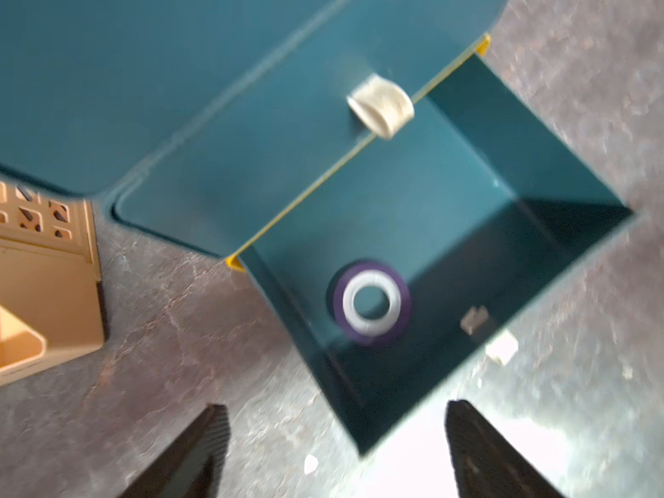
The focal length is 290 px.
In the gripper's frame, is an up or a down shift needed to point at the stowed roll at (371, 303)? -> down
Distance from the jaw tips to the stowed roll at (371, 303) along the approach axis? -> 108 millimeters
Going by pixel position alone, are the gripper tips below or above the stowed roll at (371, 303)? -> below
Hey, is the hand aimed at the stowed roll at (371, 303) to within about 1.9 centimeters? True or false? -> false
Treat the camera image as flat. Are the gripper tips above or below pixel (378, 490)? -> above
